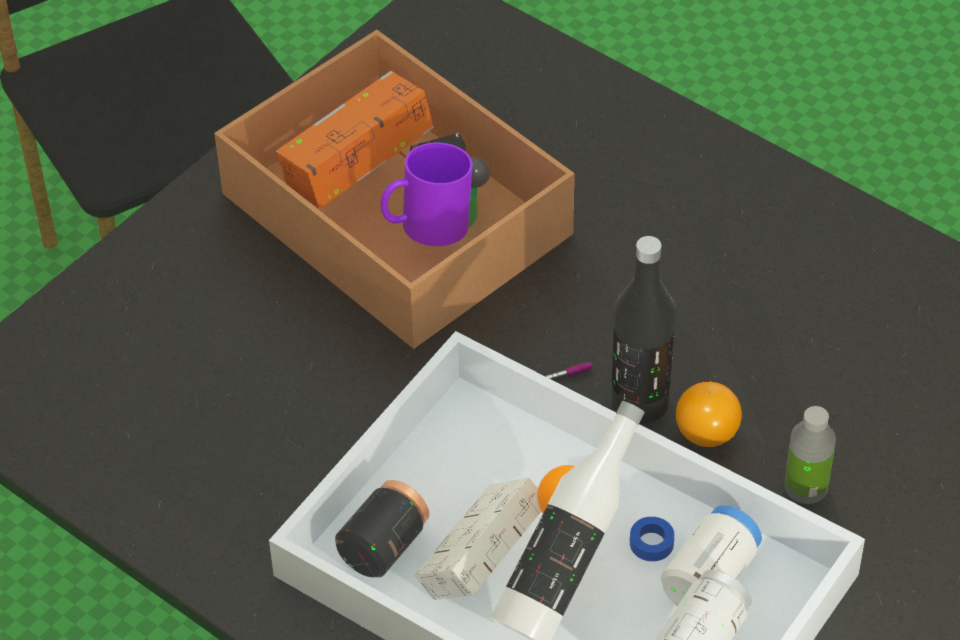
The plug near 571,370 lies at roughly 322 cm from the camera.
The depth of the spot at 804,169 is 347 cm.
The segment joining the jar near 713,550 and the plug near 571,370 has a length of 38 cm.
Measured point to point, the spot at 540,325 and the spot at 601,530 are 47 cm apart.
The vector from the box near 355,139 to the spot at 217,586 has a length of 66 cm.
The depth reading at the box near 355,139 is 331 cm.
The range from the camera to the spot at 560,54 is 363 cm.
